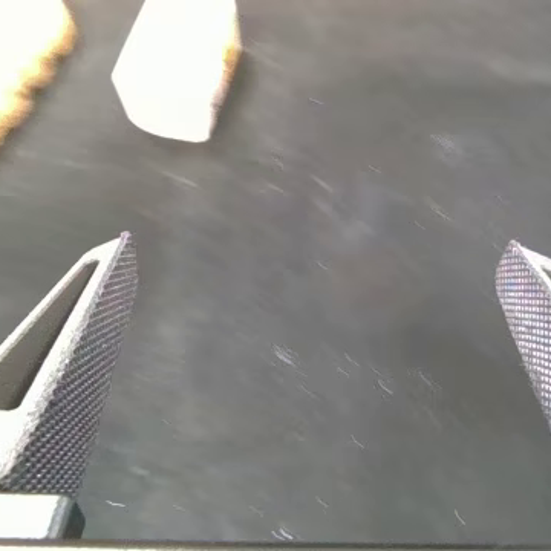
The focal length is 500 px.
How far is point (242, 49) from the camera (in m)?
0.322
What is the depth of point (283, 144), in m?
0.295
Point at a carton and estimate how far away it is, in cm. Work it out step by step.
Pixel: (179, 65)
Edge pixels: (125, 44), (232, 80)
Size in pixels = √((232 - 125)² + (80 - 44)²) = 113 px
Actual size ≈ 6.7 cm
Depth = focal length · actual size / size in pixels = 500 · 6.7 / 113 = 29.6 cm
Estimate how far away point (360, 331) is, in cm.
25.5
